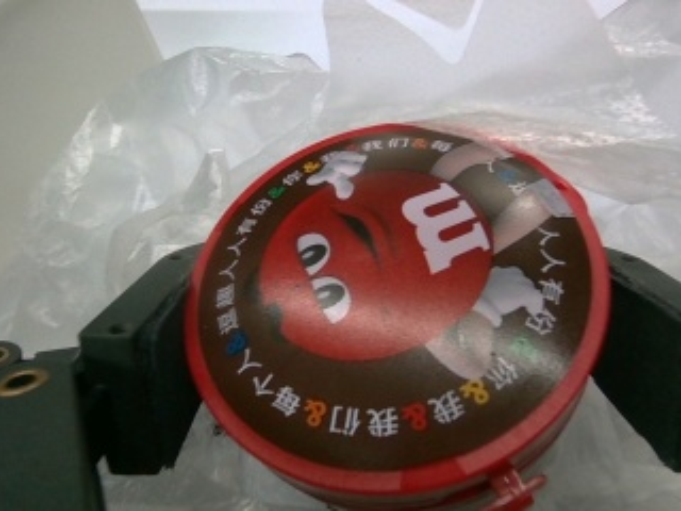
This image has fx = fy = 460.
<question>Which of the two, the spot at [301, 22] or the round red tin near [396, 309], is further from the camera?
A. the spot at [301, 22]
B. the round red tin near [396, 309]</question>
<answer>A.</answer>
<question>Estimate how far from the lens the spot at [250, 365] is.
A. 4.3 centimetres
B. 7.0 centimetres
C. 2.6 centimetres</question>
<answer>B.</answer>
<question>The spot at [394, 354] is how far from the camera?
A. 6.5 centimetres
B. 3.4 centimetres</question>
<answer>A.</answer>
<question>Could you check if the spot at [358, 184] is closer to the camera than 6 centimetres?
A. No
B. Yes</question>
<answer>A.</answer>
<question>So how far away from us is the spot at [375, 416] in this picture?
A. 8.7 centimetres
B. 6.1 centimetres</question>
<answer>B.</answer>
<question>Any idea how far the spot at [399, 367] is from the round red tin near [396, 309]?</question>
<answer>0.9 centimetres.</answer>
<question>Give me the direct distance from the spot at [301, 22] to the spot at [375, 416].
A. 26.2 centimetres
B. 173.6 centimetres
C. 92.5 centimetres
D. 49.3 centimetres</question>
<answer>A.</answer>
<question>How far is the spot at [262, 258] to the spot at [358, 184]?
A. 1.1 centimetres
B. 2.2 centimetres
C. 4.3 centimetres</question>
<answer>B.</answer>
